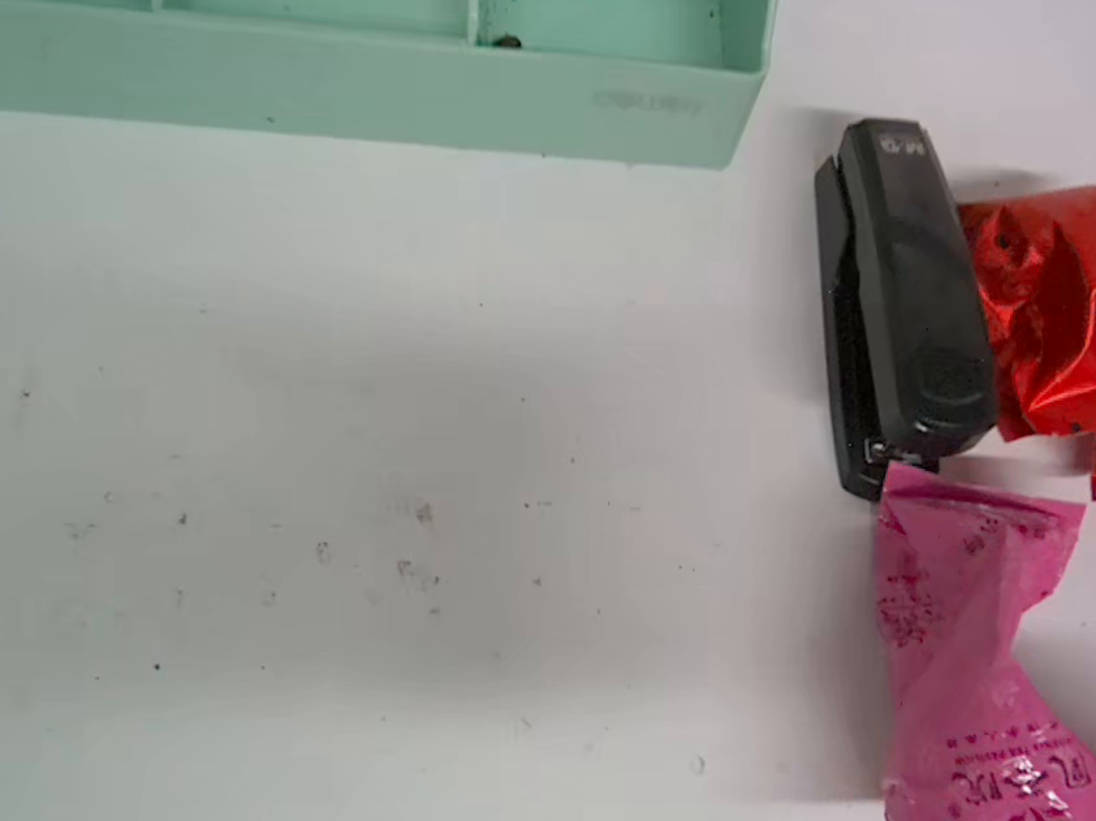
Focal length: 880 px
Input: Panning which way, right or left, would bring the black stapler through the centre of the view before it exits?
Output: right
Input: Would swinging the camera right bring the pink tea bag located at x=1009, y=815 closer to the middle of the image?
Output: yes
